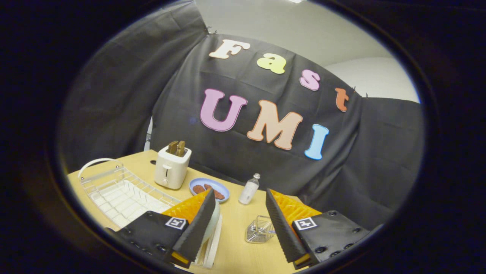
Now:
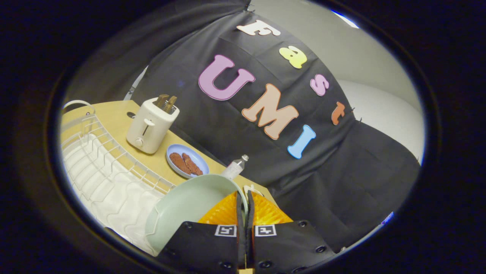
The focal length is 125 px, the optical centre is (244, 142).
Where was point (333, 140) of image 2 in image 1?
[349, 127]
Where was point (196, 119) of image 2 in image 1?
[211, 152]
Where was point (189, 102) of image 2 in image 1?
[199, 140]
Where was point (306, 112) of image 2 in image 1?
[309, 111]
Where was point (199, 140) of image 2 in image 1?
[220, 169]
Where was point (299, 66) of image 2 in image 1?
[282, 70]
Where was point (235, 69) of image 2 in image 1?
[227, 97]
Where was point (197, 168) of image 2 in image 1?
[219, 193]
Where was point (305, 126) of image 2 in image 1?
[314, 126]
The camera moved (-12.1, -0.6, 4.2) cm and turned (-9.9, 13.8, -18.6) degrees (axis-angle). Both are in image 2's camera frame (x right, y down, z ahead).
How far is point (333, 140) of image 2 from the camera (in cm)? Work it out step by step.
In image 1: (349, 127)
Lens distortion: too large to triangulate
Estimated depth ≈ 106.4 cm
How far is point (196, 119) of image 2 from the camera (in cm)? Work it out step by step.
In image 1: (211, 152)
Lens distortion: too large to triangulate
Estimated depth ≈ 76.5 cm
